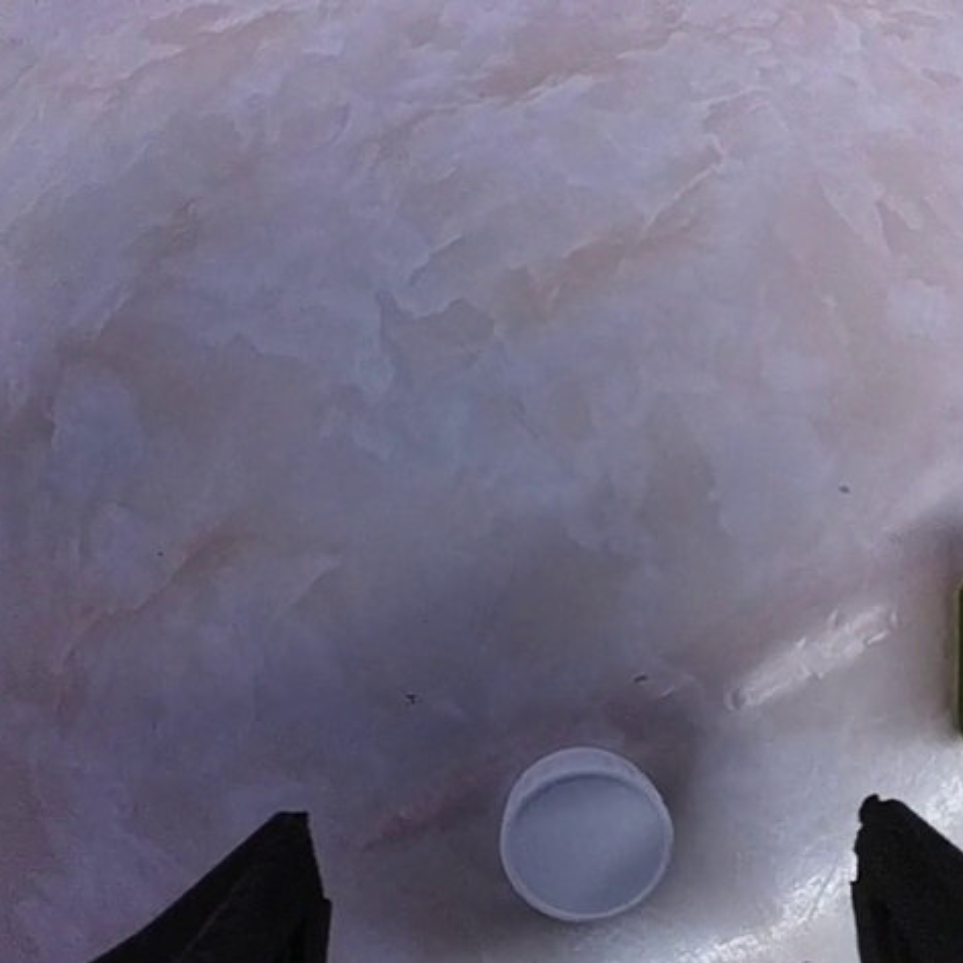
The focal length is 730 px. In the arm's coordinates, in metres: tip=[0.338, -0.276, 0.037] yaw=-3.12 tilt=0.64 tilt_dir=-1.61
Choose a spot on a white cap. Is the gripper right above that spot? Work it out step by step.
White cap: at (587, 834)
Spot straight below the gripper: (582, 819)
Gap right in the image ≈ 0.000 m
Gap up in the image ≈ -0.002 m
Image right, in the arm's axes = (cos(yaw), sin(yaw)) = (cos(-3.12), sin(-3.12)) = (-1.000, -0.022)
Image up, in the arm's axes = (-sin(yaw), cos(yaw)) = (0.022, -1.000)
Move = gap right × image right + gap up × image up = 0.000 × (-1.000, -0.022) + (-0.002) × (0.022, -1.000) = (0.000, 0.002) m
New position = tip + move = (0.338, -0.276) + (0.000, 0.002) = (0.338, -0.274) m
Distance to move = √(0.000² + 0.002²) = 0.002 m
Lined up (within 0.02 m)? 0.002 < 0.02, so yes
